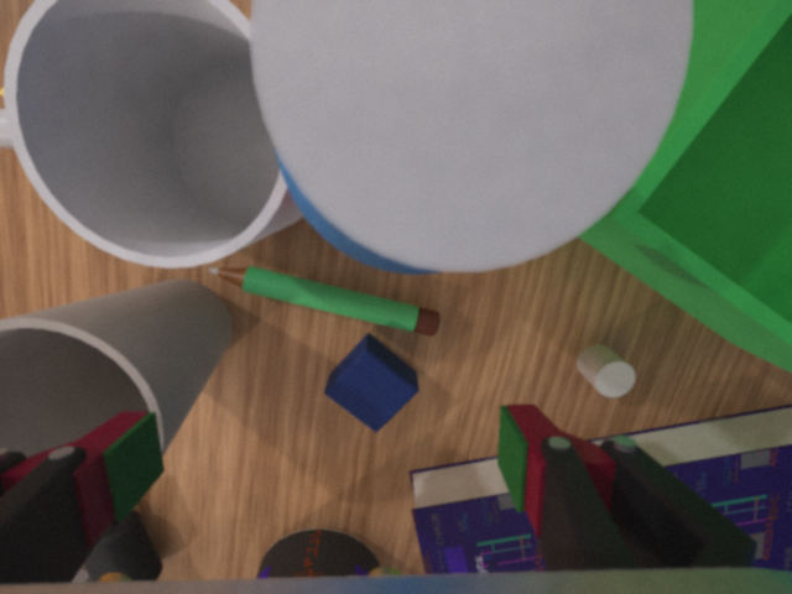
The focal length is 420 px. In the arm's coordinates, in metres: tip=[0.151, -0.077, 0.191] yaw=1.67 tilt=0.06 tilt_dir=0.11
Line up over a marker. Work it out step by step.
Marker: pixel (332, 298)
Going straight down, the gripper lands at: (355, 326)
Error right in the image ≈ -0.009 m
Error up in the image ≈ 0.019 m
Image right, in the arm's axes = (cos(yaw), sin(yaw)) = (cos(1.67), sin(1.67)) = (-0.099, 0.995)
Image up, in the arm's axes = (-sin(yaw), cos(yaw)) = (-0.995, -0.099)
Move = error right * image right + error up * image up = -0.009 * (-0.099, 0.995) + 0.019 * (-0.995, -0.099) = (-0.018, -0.011) m
Goal = tip + move = (0.151, -0.077) + (-0.018, -0.011) = (0.133, -0.088) m
Length of the move = sqrt((-0.018)^2 + (-0.011)^2) = 0.021 m
Already lined up (within 0.02 m)? 0.021 >= 0.02, so no
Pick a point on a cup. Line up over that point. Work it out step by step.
Cup: pixel (90, 385)
Going straight down, the gripper lands at: (355, 326)
Error right in the image ≈ -0.107 m
Error up in the image ≈ -0.009 m
Image right, in the arm's axes = (cos(yaw), sin(yaw)) = (cos(1.67), sin(1.67)) = (-0.099, 0.995)
Image up, in the arm's axes = (-sin(yaw), cos(yaw)) = (-0.995, -0.099)
Move = error right * image right + error up * image up = -0.107 * (-0.099, 0.995) + (-0.009) * (-0.995, -0.099) = (0.020, -0.106) m
Goal = tip + move = (0.151, -0.077) + (0.020, -0.106) = (0.171, -0.183) m
Length of the move = sqrt(0.020^2 + (-0.106)^2) = 0.108 m
Already lined up (within 0.02 m)? 0.108 >= 0.02, so no
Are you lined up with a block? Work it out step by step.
Block: pixel (371, 383)
Going straight down, the gripper lands at: (355, 326)
Error right in the image ≈ 0.009 m
Error up in the image ≈ -0.020 m
Image right, in the arm's axes = (cos(yaw), sin(yaw)) = (cos(1.67), sin(1.67)) = (-0.099, 0.995)
Image up, in the arm's axes = (-sin(yaw), cos(yaw)) = (-0.995, -0.099)
Move = error right * image right + error up * image up = 0.009 * (-0.099, 0.995) + (-0.020) * (-0.995, -0.099) = (0.019, 0.011) m
Goal = tip + move = (0.151, -0.077) + (0.019, 0.011) = (0.170, -0.066) m
Length of the move = sqrt(0.019^2 + 0.011^2) = 0.022 m
Lined up (within 0.02 m)? 0.022 >= 0.02, so no
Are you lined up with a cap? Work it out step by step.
Cap: pixel (605, 370)
Going straight down, the gripper lands at: (355, 326)
Error right in the image ≈ 0.119 m
Error up in the image ≈ -0.017 m
Image right, in the arm's axes = (cos(yaw), sin(yaw)) = (cos(1.67), sin(1.67)) = (-0.099, 0.995)
Image up, in the arm's axes = (-sin(yaw), cos(yaw)) = (-0.995, -0.099)
Move = error right * image right + error up * image up = 0.119 * (-0.099, 0.995) + (-0.017) * (-0.995, -0.099) = (0.005, 0.120) m
Goal = tip + move = (0.151, -0.077) + (0.005, 0.120) = (0.156, 0.043) m
Length of the move = sqrt(0.005^2 + 0.120^2) = 0.120 m
Lined up (within 0.02 m)? 0.120 >= 0.02, so no
